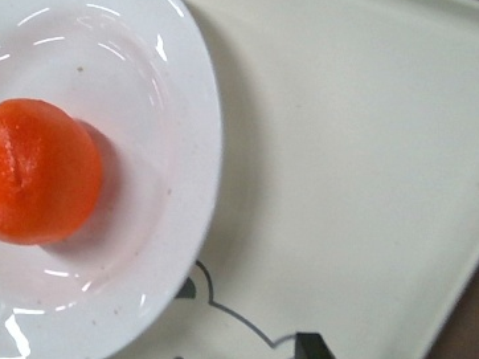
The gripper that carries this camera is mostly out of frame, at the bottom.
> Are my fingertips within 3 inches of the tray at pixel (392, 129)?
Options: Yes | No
No
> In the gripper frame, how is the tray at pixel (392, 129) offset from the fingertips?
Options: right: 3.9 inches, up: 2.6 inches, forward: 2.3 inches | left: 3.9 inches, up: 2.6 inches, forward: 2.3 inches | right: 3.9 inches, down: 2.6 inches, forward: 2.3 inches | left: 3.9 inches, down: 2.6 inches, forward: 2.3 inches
right: 3.9 inches, up: 2.6 inches, forward: 2.3 inches
